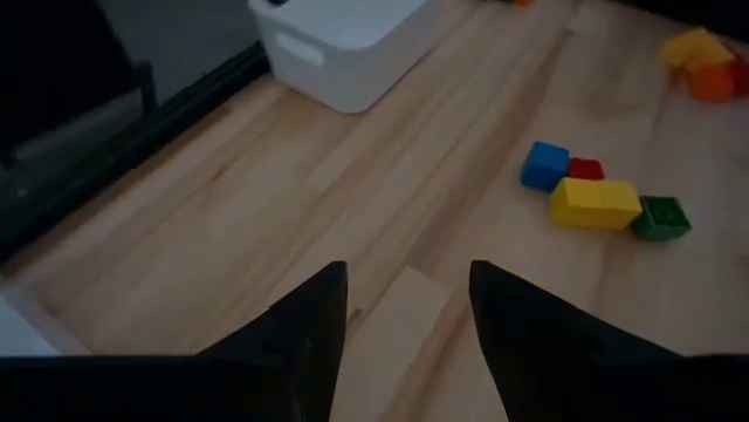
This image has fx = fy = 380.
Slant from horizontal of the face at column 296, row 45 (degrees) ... 89
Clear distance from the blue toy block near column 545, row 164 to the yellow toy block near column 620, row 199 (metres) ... 0.03
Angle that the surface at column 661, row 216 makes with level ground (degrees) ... 2
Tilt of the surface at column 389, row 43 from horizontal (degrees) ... 84
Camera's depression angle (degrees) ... 56
